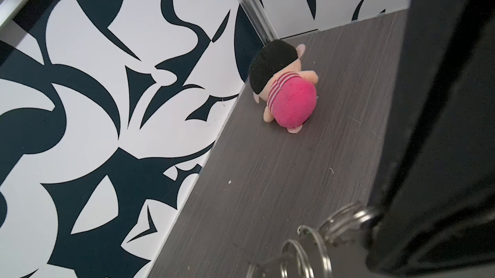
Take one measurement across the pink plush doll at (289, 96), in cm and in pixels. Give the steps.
True size ≈ 17.2 cm
Edges: (268, 44), (302, 126)
Size in the image = √((302 - 268)² + (126 - 44)²) = 89 px
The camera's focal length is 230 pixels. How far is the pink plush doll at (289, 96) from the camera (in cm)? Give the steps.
Depth = focal length · true size / size in the image = 230 · 17.2 / 89 = 44.4 cm
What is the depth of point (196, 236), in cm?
48.4
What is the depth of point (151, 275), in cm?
50.9
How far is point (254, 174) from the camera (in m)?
0.469
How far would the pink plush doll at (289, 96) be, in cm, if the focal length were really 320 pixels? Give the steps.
Depth = focal length · true size / size in the image = 320 · 17.2 / 89 = 61.8 cm
